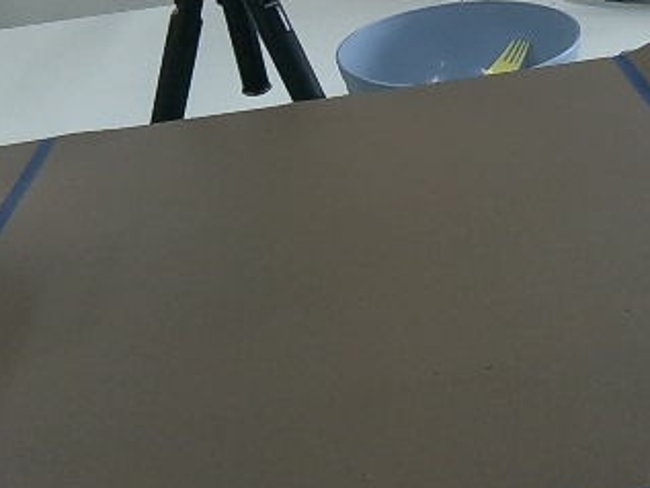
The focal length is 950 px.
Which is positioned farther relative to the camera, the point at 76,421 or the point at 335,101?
the point at 335,101

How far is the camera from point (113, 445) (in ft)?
1.298

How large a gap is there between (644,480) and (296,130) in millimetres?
365

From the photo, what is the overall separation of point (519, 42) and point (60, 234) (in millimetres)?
429

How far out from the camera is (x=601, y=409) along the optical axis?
35.7cm

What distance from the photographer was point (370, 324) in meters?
0.431

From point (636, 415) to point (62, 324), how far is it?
0.897 feet

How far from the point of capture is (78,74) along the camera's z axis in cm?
111.2

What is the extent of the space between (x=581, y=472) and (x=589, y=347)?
0.229ft

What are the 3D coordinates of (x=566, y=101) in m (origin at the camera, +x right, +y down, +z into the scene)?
(0.155, -0.092, 0.598)

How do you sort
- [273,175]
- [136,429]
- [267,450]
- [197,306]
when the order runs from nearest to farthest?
1. [267,450]
2. [136,429]
3. [197,306]
4. [273,175]

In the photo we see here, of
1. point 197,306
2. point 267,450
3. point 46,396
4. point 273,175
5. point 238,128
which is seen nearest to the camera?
point 267,450

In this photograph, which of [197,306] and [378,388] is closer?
[378,388]

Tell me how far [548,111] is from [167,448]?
0.327 metres

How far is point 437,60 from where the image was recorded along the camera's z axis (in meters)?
0.817

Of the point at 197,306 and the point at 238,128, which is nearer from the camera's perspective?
the point at 197,306

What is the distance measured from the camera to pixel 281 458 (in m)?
0.370

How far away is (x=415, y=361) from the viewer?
1.324 ft

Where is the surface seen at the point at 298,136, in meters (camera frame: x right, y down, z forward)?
(-0.017, -0.070, 0.620)

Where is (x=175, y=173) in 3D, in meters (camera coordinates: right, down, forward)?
(-0.091, -0.044, 0.603)

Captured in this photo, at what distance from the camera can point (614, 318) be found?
40.1cm

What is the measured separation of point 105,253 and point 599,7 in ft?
2.344

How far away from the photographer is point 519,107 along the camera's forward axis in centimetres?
60.1
